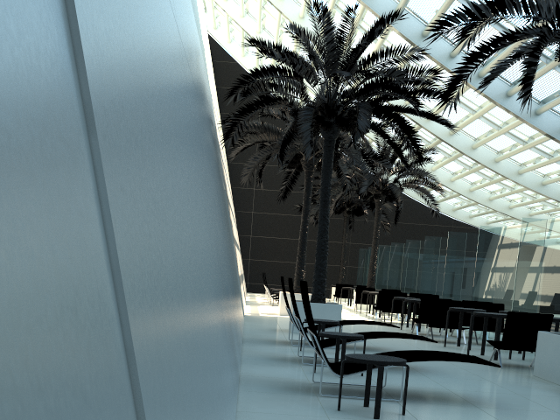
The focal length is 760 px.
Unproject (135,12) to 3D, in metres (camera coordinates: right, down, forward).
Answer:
(-0.57, -0.76, 3.18)

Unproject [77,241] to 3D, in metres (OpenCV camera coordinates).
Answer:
(-0.38, 0.06, 1.44)

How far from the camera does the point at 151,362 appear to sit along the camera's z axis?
197 cm

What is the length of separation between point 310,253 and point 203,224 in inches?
1382

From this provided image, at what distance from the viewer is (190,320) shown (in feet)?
11.0

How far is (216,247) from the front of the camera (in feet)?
25.6

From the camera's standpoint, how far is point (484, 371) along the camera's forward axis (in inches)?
432

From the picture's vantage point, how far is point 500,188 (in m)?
33.6

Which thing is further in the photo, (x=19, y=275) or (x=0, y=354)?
(x=19, y=275)

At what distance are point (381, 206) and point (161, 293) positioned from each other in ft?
90.1

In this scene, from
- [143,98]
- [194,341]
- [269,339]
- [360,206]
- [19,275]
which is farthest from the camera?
[360,206]

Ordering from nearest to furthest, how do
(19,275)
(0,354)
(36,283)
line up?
(0,354) → (19,275) → (36,283)

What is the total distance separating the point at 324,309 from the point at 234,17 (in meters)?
22.0

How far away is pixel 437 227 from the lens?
4123 centimetres

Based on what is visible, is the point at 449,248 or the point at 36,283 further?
the point at 449,248

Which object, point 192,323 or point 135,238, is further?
point 192,323

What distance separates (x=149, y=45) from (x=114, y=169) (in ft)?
5.86

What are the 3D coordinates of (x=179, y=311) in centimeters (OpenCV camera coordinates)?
(-39, 39, 294)

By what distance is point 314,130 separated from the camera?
15958 mm

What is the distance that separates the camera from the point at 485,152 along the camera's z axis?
28.7 metres

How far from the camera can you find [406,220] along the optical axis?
41.2 m

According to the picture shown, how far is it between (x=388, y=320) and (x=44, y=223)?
72.8ft

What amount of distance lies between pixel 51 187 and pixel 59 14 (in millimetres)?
527
